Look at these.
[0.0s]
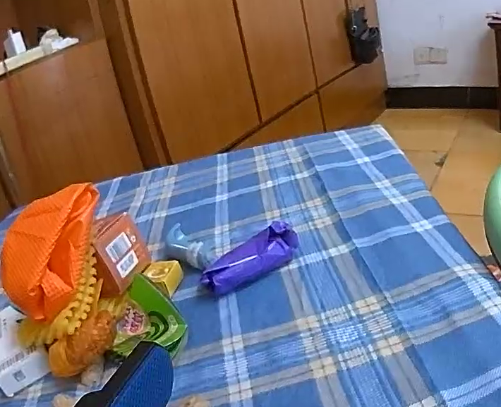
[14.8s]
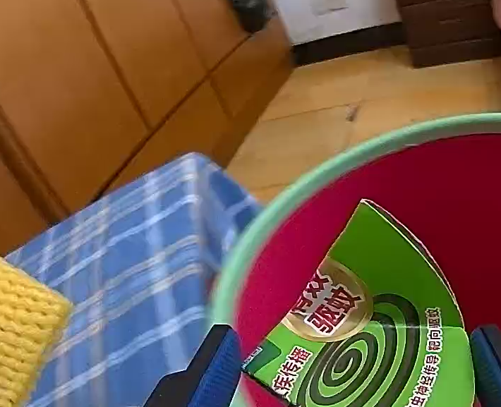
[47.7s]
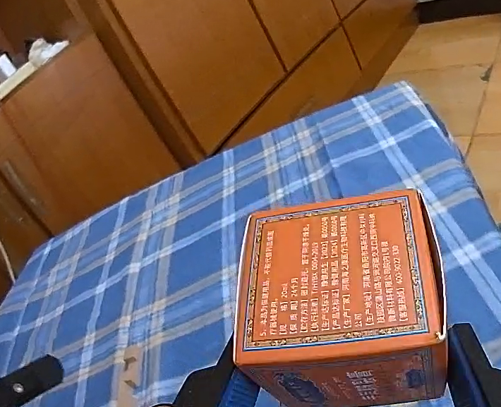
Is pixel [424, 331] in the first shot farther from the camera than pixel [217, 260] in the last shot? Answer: No.
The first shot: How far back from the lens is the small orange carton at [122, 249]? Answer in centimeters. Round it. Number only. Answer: 31
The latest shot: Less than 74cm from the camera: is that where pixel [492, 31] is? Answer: No.
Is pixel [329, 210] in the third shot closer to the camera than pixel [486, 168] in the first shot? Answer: Yes.
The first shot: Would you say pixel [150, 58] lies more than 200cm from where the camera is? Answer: No.
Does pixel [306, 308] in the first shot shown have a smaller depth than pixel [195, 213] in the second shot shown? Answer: Yes.
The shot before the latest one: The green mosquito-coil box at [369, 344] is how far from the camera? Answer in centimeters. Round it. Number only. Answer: 11
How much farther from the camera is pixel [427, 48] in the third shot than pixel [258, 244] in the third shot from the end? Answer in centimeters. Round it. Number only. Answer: 146
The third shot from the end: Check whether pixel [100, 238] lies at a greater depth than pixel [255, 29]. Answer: No.
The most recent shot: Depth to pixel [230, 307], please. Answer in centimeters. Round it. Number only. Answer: 30
